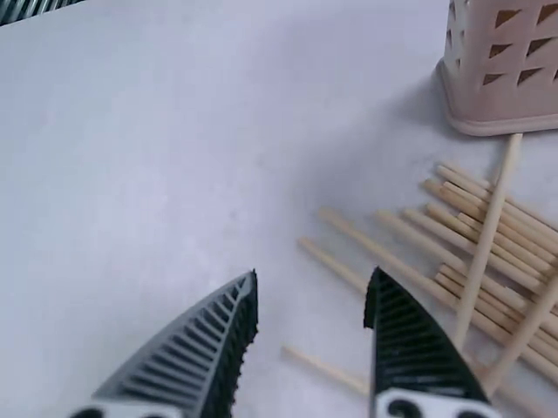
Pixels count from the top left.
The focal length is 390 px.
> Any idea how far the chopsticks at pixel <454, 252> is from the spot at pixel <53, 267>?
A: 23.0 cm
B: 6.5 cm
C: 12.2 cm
A
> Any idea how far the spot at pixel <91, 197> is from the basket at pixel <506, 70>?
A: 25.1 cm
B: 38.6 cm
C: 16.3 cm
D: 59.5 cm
A
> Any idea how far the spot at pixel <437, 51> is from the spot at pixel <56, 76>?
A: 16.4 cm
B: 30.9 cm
B
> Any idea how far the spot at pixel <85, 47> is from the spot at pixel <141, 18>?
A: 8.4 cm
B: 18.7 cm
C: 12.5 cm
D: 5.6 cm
D
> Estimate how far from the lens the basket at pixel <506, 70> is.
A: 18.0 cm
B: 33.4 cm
A
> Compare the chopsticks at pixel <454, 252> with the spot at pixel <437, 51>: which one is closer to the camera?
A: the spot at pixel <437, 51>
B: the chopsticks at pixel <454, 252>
B
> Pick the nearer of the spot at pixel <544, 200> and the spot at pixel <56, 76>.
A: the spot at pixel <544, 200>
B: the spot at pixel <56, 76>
A
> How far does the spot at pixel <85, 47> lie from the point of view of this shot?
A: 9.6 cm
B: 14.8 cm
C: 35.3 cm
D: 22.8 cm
C
